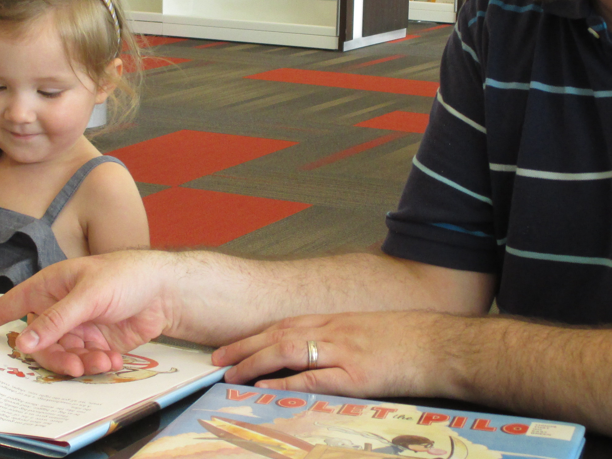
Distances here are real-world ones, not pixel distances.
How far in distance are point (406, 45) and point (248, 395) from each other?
7.32 m

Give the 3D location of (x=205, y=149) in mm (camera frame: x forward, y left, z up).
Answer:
(4751, 382, 303)

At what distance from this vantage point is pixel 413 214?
128 centimetres

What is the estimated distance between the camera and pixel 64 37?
1521 millimetres

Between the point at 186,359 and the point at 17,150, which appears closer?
the point at 186,359

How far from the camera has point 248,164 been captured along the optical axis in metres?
4.54

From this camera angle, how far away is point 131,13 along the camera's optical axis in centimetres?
850

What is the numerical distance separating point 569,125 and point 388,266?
0.73 feet

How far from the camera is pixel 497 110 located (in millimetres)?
1244

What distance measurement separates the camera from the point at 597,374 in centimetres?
92

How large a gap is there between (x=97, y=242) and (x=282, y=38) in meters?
6.40

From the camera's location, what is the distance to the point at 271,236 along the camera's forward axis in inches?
143

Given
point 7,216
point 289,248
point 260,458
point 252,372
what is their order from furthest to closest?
point 289,248 > point 7,216 > point 252,372 > point 260,458

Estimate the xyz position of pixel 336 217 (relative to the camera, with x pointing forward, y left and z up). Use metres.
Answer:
(3.88, -0.09, 0.04)

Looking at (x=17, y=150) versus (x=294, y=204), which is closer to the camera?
(x=17, y=150)

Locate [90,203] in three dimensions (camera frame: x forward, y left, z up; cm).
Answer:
(156, 27, 3)

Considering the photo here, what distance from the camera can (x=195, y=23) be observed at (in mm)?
8127

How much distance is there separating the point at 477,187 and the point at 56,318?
0.52 meters

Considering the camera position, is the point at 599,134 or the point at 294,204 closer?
the point at 599,134

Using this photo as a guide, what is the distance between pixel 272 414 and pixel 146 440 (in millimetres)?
87

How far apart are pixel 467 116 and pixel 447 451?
1.81ft

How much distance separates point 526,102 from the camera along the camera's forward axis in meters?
1.22

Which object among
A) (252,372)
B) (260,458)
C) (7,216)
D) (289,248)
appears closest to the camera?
(260,458)
